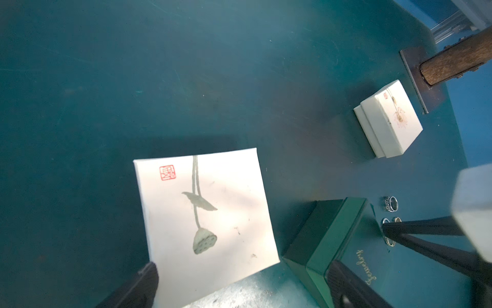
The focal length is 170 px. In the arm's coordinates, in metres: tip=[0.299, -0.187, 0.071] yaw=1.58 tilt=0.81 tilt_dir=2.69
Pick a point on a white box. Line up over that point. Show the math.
White box: pixel (211, 241)
Going straight down, the gripper lands at: (229, 250)
Offset right in the picture ≈ -0.013 m
Offset up in the picture ≈ 0.006 m
Picture right, in the arm's axes = (cos(yaw), sin(yaw)) = (cos(1.58), sin(1.58)) = (-0.009, 1.000)
Picture up, in the arm's axes = (-sin(yaw), cos(yaw)) = (-1.000, -0.009)
Move = offset right × picture right + offset up × picture up = -0.013 × (-0.009, 1.000) + 0.006 × (-1.000, -0.009) = (-0.006, -0.013) m
New position = tip + move = (0.299, -0.187) + (-0.006, -0.013) = (0.293, -0.200) m
Distance to move = √((-0.006)² + (-0.013)²) = 0.014 m
Already lined up (within 0.02 m)? 0.014 < 0.02, so yes
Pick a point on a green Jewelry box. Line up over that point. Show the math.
Green Jewelry box: pixel (340, 233)
Going straight down, the gripper lands at: (229, 250)
Offset right in the picture ≈ 0.098 m
Offset up in the picture ≈ 0.006 m
Picture right, in the arm's axes = (cos(yaw), sin(yaw)) = (cos(1.58), sin(1.58)) = (-0.009, 1.000)
Picture up, in the arm's axes = (-sin(yaw), cos(yaw)) = (-1.000, -0.009)
Move = offset right × picture right + offset up × picture up = 0.098 × (-0.009, 1.000) + 0.006 × (-1.000, -0.009) = (-0.007, 0.098) m
New position = tip + move = (0.299, -0.187) + (-0.007, 0.098) = (0.292, -0.089) m
Distance to move = √((-0.007)² + 0.098²) = 0.098 m
Already lined up (within 0.02 m)? 0.098 ≥ 0.02, so no
